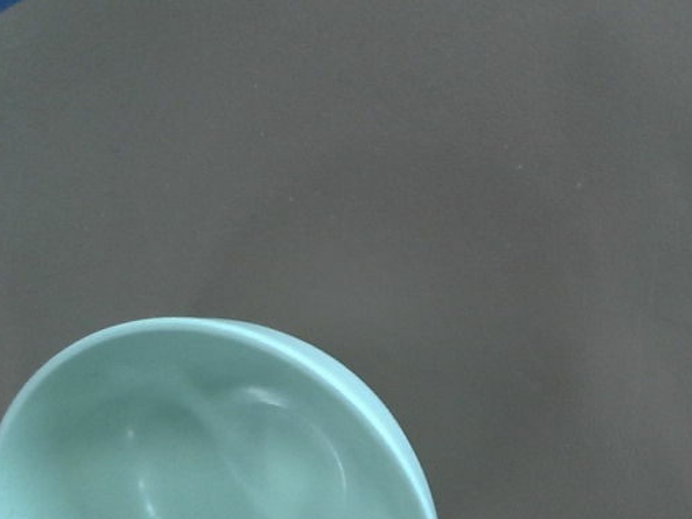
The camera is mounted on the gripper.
Q1. i need the depth for the point at (x=618, y=439)
A1. Maybe 190 millimetres.

Q2. i need the depth for the point at (x=575, y=414)
A2. Maybe 193 millimetres.

Q3. i need the depth for the point at (x=629, y=475)
A3. Maybe 191 millimetres.

Q4. i need the depth for the point at (x=303, y=219)
A4. Maybe 208 millimetres.

Q5. i need the depth for the point at (x=513, y=503)
A5. Maybe 200 millimetres.

Q6. i need the depth for the point at (x=653, y=417)
A6. Maybe 187 millimetres.

Q7. depth from camera for the point at (x=307, y=261)
A7. It's 210 millimetres away.

